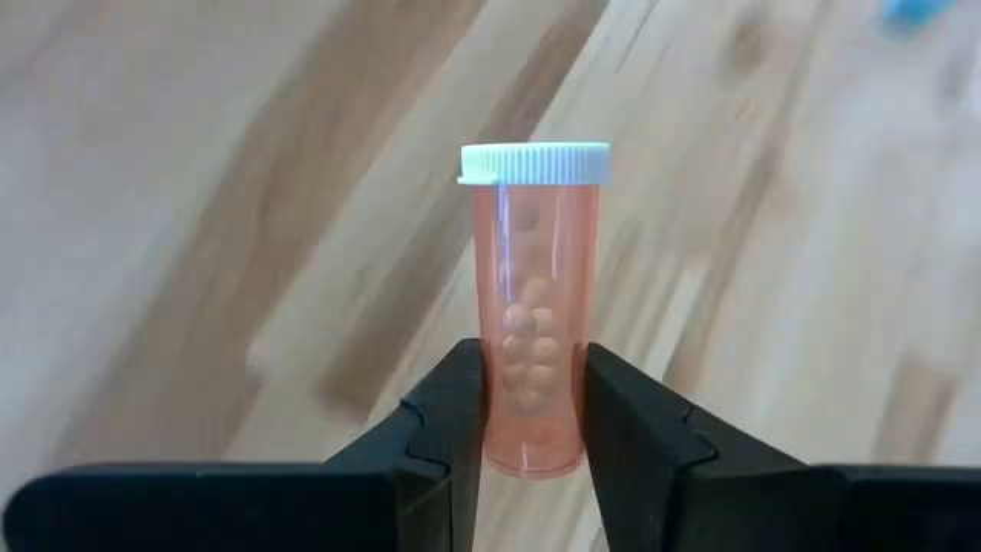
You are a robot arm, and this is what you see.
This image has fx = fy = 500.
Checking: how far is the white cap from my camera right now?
83 millimetres
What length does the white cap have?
27 millimetres
